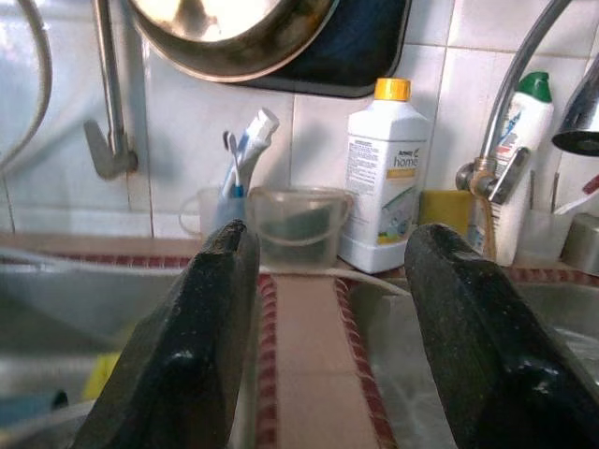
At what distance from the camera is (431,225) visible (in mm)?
99

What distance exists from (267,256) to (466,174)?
12.09 inches

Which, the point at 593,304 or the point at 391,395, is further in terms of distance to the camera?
the point at 593,304

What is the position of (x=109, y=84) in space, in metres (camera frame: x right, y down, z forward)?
(-0.223, -0.159, 0.446)

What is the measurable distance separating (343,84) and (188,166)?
0.753 ft

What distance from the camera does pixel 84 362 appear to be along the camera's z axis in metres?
0.472

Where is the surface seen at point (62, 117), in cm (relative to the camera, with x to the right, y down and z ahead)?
(-30.0, -12.9, 48.1)

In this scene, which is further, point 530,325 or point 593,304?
point 593,304

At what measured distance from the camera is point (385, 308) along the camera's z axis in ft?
1.473

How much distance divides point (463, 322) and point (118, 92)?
48.9cm

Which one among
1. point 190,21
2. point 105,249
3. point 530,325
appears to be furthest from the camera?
point 105,249

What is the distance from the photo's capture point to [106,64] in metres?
0.439

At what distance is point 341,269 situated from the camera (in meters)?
0.453

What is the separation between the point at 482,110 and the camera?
516 mm

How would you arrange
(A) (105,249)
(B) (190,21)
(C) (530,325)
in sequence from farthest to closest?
(A) (105,249), (B) (190,21), (C) (530,325)

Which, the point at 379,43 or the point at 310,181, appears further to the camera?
the point at 310,181

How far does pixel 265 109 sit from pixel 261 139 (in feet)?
0.111

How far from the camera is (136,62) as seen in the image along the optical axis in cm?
47.0

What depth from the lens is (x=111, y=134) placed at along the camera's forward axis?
0.454m

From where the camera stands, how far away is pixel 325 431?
0.242m

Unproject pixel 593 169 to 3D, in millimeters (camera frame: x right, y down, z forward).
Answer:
(390, -64, 493)

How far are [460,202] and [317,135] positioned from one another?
0.717 feet
